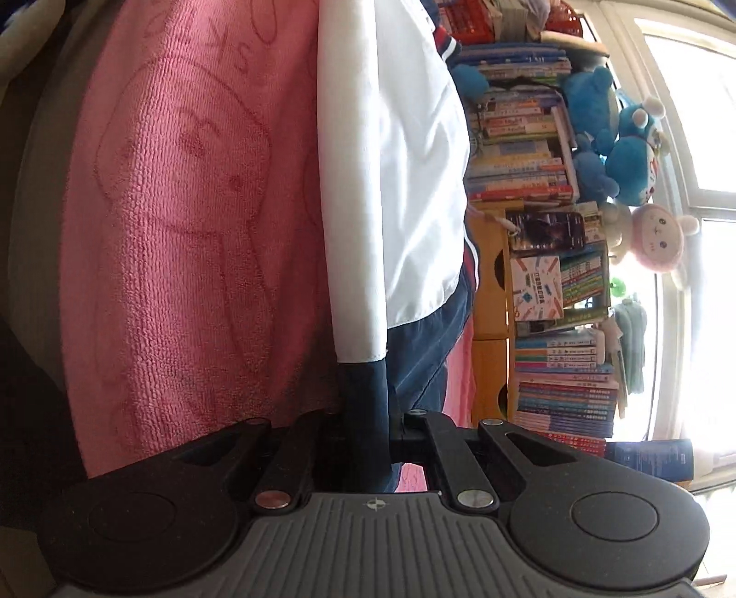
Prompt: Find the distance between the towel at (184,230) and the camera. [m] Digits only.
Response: 0.081

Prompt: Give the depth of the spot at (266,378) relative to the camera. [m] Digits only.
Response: 0.109

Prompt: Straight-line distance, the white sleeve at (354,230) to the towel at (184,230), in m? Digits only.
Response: 0.046

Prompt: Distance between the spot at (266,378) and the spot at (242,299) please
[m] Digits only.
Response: 0.027

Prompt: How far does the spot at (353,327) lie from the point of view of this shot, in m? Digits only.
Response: 0.090

